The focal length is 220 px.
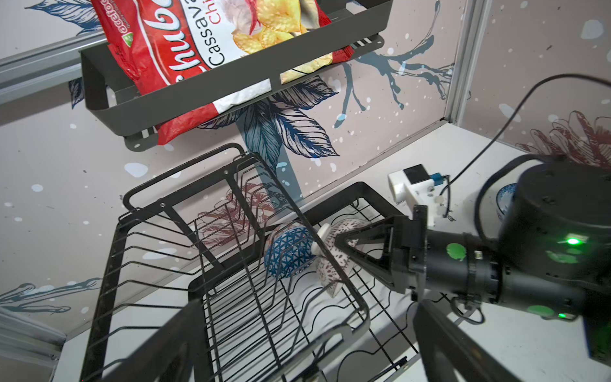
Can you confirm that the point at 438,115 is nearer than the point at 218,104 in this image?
No

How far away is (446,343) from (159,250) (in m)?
0.59

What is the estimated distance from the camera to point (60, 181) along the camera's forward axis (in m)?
0.37

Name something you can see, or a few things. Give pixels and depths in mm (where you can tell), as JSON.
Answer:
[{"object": "black-white radial bowl", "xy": [328, 276]}, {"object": "dark blue geometric bowl", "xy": [289, 255], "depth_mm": 406}]

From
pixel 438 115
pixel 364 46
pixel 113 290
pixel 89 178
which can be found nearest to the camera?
pixel 113 290

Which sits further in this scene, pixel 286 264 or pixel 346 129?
pixel 346 129

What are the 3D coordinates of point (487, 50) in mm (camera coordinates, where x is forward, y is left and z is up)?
(571, -486, 350)

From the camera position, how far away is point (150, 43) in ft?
0.82

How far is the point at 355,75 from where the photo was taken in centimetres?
52.3

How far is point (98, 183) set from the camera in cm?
39.5

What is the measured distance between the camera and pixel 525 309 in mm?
182

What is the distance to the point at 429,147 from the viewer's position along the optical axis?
0.63 meters

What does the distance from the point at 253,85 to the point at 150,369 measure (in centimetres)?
27.6

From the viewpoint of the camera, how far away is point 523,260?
0.17 metres

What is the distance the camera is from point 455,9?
53.9 centimetres

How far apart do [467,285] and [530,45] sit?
62.2 centimetres

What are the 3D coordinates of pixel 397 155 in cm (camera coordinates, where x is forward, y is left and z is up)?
(63.7, -27.0, 9.8)

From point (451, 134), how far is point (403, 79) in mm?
219
